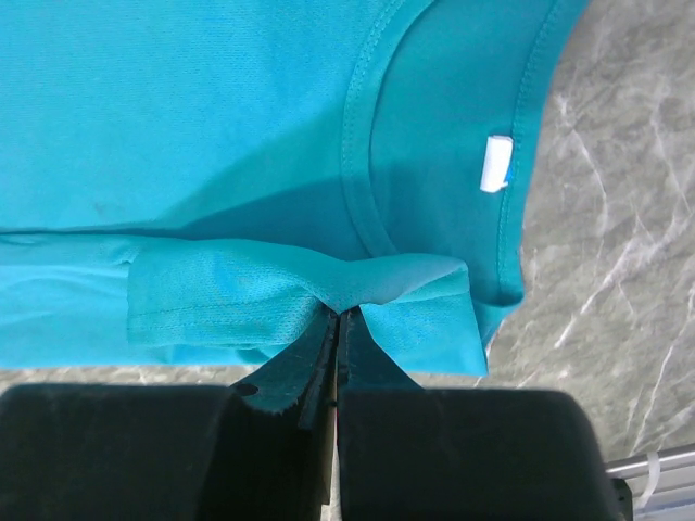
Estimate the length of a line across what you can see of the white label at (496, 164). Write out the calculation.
True span: about 2.8 cm
Opposite edges: (492, 192), (501, 136)
Span in pixels = sqrt((501 - 492)^2 + (192 - 136)^2) = 57 px
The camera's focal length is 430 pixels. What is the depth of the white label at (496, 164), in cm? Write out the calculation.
Depth = focal length * true span / span in pixels = 430 * 2.8 / 57 = 21.1 cm
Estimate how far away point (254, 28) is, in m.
0.183
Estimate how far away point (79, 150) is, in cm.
20.9
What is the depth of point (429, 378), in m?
0.287
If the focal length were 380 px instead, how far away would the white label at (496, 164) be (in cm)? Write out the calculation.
Depth = focal length * true span / span in pixels = 380 * 2.8 / 57 = 18.7 cm
